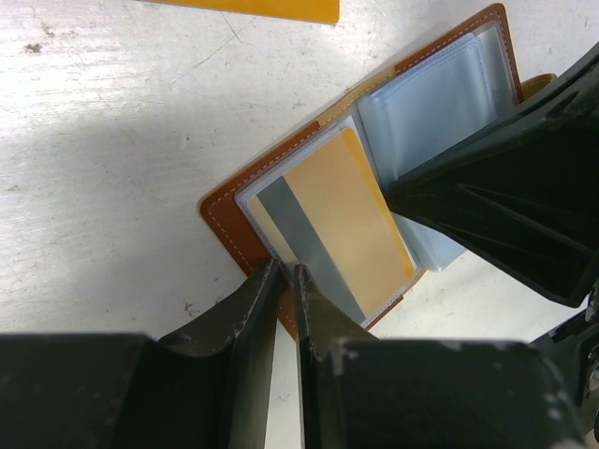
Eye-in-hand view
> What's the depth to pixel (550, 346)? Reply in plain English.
About 30.6 cm.
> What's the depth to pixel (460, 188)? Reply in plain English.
About 13.6 cm.
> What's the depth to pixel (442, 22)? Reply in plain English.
About 17.0 cm.
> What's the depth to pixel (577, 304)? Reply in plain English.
About 11.6 cm.
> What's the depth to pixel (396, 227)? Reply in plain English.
About 17.4 cm.
